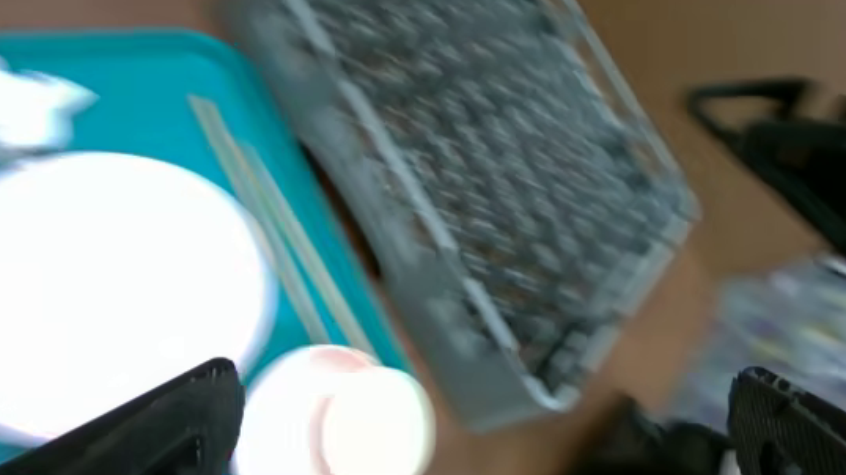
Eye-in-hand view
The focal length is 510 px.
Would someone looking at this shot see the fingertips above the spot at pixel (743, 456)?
Yes.
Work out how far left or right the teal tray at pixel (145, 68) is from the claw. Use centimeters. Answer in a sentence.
The sideways correction needed to align the end effector with the teal tray at pixel (145, 68) is 27.6 cm left.
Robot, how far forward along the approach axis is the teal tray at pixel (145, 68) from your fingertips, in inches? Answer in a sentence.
The teal tray at pixel (145, 68) lies ahead of the gripper tips, along the gripper axis, by 13.5 in.
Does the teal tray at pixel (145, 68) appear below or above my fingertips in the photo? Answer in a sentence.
The teal tray at pixel (145, 68) appears above the fingertips in the photo.
